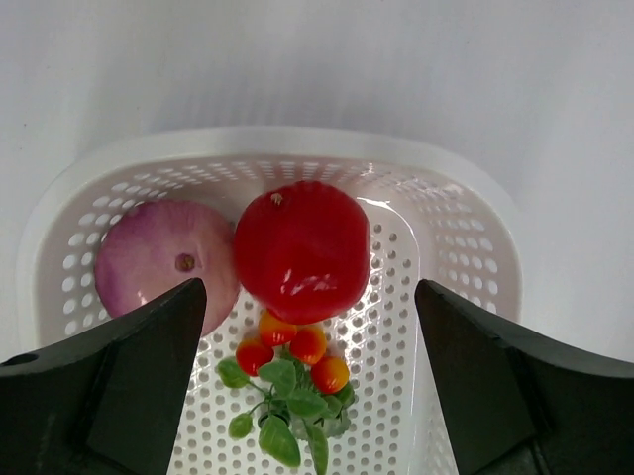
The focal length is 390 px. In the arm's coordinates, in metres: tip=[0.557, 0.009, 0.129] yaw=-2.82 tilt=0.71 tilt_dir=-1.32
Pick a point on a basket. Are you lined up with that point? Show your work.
Basket: pixel (475, 227)
Going straight down, the gripper lands at: (308, 267)
Error right in the image ≈ 0.086 m
Error up in the image ≈ 0.020 m
Image right, in the arm's axes = (cos(yaw), sin(yaw)) = (cos(-2.82), sin(-2.82)) = (-0.949, -0.316)
Image up, in the arm's axes = (-sin(yaw), cos(yaw)) = (0.316, -0.949)
Move = error right · image right + error up · image up = 0.086 · (-0.949, -0.316) + 0.020 · (0.316, -0.949) = (-0.075, -0.046) m
Target = tip + move = (0.557, 0.009) + (-0.075, -0.046) = (0.482, -0.037) m
Length of the move = √((-0.075)² + (-0.046)²) = 0.088 m
Lined up (within 0.02 m)? 0.088 ≥ 0.02, so no
